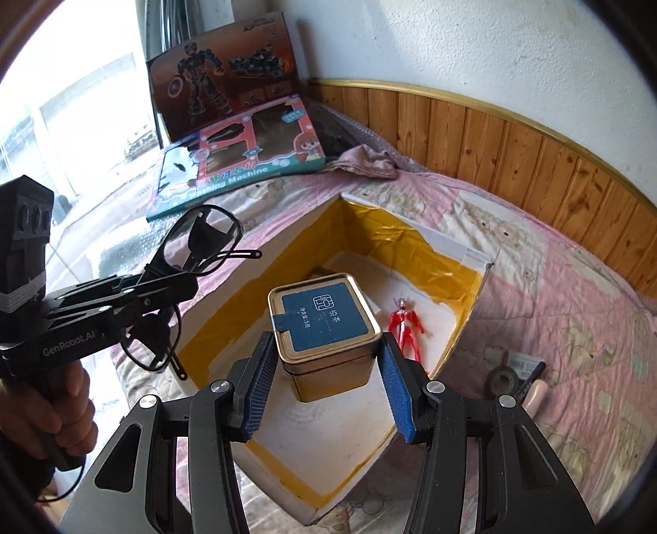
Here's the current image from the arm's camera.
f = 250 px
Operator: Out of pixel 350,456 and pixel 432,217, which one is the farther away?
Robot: Pixel 432,217 is more distant.
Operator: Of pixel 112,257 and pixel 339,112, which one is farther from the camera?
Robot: Pixel 339,112, by depth.
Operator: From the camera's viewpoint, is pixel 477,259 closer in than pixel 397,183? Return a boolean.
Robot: True
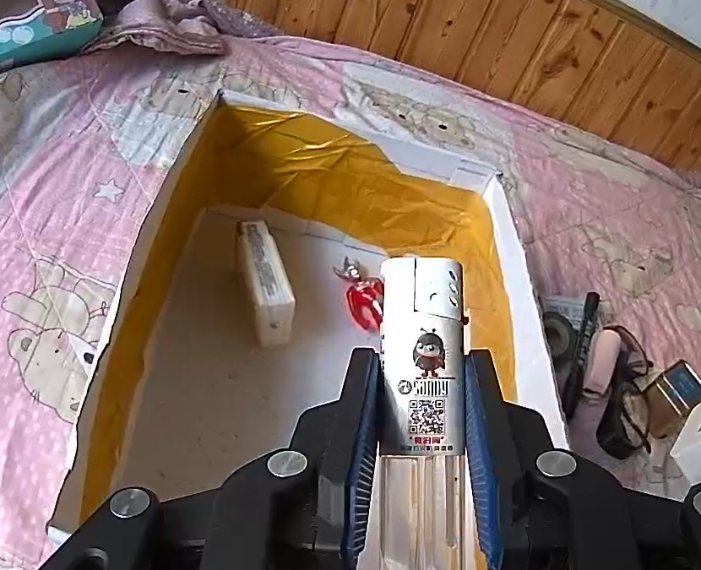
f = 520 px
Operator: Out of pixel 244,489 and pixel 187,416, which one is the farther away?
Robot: Pixel 187,416 is more distant.
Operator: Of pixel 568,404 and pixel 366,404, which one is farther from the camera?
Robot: Pixel 568,404, by depth.
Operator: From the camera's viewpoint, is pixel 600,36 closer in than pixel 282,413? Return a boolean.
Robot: False
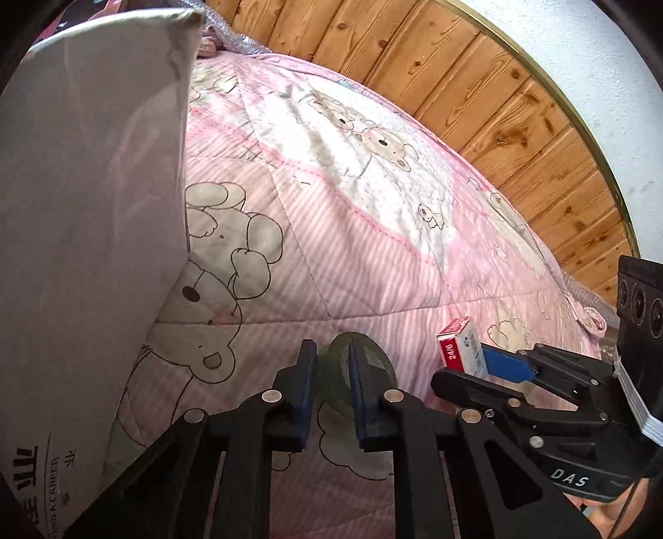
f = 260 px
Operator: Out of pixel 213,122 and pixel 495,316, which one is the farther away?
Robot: Pixel 495,316 is more distant.
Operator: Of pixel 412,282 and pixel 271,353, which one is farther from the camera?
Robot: Pixel 412,282, by depth.
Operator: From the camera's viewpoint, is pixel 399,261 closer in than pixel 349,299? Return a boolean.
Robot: False
